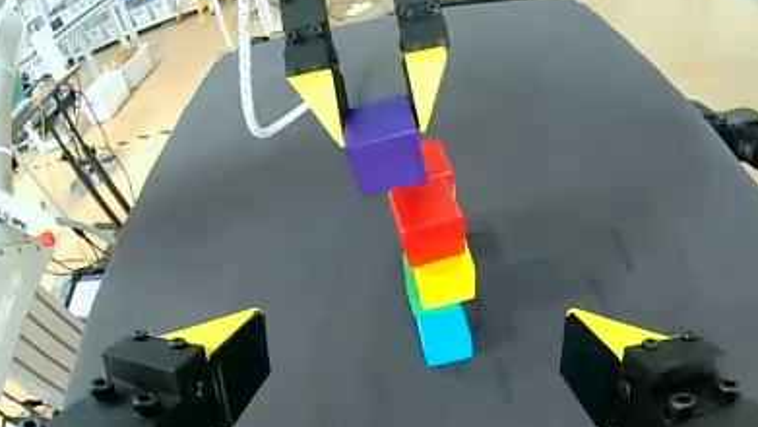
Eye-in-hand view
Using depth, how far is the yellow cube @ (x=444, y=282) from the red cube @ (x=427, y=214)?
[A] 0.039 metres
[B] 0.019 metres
A

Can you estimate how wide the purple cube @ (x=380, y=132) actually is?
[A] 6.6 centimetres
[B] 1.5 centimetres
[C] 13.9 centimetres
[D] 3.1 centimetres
D

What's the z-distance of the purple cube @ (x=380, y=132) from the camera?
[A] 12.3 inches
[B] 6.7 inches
B

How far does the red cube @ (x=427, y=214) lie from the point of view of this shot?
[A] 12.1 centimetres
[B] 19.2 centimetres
B

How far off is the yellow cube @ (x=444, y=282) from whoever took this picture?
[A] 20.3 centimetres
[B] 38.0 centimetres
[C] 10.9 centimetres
A

